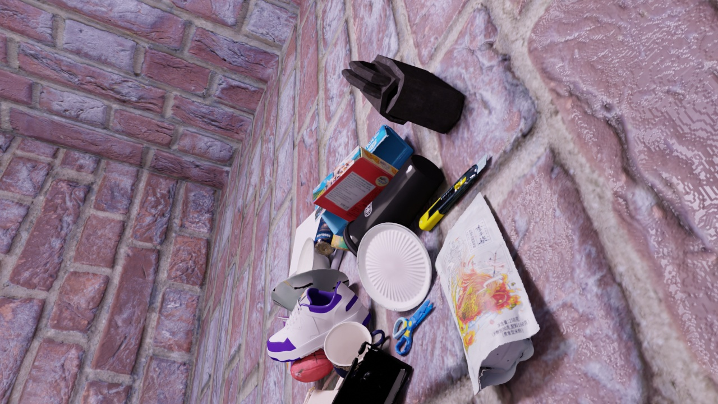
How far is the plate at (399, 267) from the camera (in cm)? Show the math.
Endpoints: (395, 223), (395, 311)
Real span ≈ 15.5 cm
Apparent span = 311 - 223 = 88 px
Focal length ≈ 510 px
Depth = focal length · real span / apparent span = 510 · 15.5 / 88 = 89.8 cm
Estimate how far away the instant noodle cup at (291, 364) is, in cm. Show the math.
Endpoints: (278, 315), (301, 377)
Real span ≈ 15.0 cm
Apparent span = √((301 - 278)² + (377 - 315)²) = 66 px
Depth = focal length · real span / apparent span = 510 · 15.0 / 66 = 115.9 cm
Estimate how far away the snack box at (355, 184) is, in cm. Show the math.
Endpoints: (378, 157), (327, 211)
Real span ≈ 14.4 cm
Apparent span = √((378 - 327)² + (211 - 157)²) = 74 px
Depth = focal length · real span / apparent span = 510 · 14.4 / 74 = 99.2 cm
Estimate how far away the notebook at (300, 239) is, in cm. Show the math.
Endpoints: (319, 219), (288, 275)
Real span ≈ 18.5 cm
Apparent span = √((319 - 288)² + (275 - 219)²) = 64 px
Depth = focal length · real span / apparent span = 510 · 18.5 / 64 = 147.4 cm
